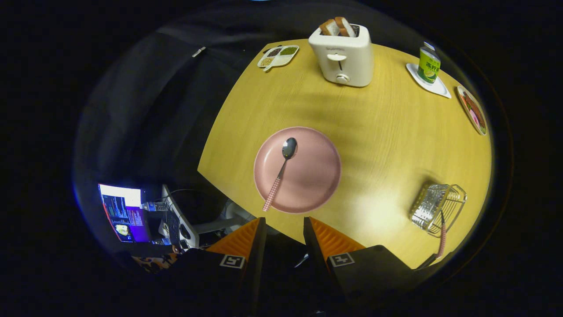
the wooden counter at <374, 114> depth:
273 millimeters
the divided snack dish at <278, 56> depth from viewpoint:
422 millimeters
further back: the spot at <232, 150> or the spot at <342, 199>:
the spot at <232, 150>
